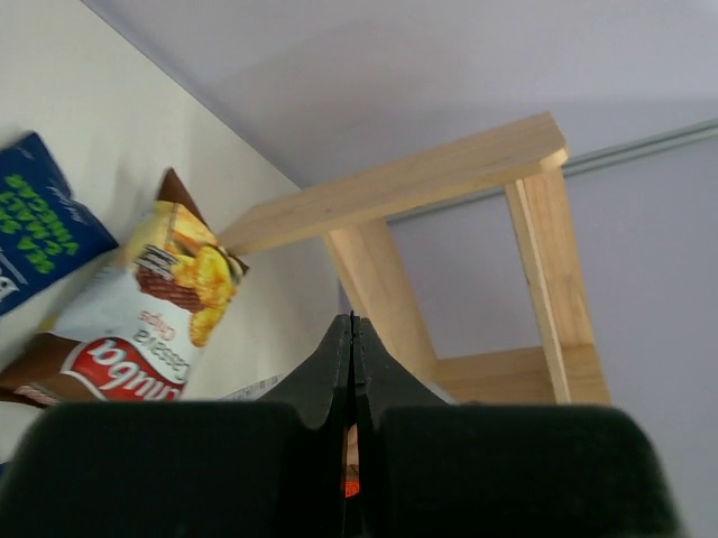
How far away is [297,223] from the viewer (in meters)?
0.544

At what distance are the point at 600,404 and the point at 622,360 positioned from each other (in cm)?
19.1

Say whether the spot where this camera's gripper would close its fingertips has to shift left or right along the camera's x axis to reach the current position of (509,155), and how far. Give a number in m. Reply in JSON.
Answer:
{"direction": "right", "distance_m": 0.160}

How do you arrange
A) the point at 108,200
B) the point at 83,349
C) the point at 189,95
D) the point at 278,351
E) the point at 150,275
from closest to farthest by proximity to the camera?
the point at 83,349 < the point at 150,275 < the point at 108,200 < the point at 189,95 < the point at 278,351

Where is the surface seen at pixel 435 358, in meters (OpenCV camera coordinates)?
(0.138, 0.156, 0.805)

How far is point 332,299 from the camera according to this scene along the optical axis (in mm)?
949

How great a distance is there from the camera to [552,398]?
2.088ft

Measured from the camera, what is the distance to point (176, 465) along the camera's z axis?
31 millimetres

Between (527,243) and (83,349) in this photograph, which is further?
(527,243)

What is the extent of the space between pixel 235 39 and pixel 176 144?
16.4cm

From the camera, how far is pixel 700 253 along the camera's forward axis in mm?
755

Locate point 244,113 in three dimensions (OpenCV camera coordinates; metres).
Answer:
(-0.194, -0.266, 0.726)

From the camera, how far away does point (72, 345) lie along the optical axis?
15.08 inches

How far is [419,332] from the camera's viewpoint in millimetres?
745

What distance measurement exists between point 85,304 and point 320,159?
1.792 ft

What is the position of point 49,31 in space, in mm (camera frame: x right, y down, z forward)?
(-338, -262, 470)

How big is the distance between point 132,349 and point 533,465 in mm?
441

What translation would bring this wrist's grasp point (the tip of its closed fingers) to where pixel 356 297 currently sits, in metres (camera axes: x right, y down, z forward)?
(-0.004, 0.012, 0.407)

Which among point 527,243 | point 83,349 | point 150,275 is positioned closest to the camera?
point 83,349

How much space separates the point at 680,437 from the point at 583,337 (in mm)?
211

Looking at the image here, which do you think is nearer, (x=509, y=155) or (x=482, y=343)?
(x=509, y=155)

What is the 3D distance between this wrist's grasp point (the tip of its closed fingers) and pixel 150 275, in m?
0.352

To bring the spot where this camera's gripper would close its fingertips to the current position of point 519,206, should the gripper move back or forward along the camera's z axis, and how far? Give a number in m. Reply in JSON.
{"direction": "forward", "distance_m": 0.296}

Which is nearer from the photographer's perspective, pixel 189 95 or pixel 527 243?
pixel 527 243

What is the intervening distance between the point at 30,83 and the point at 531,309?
834mm

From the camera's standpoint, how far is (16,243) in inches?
14.49

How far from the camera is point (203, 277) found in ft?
1.573
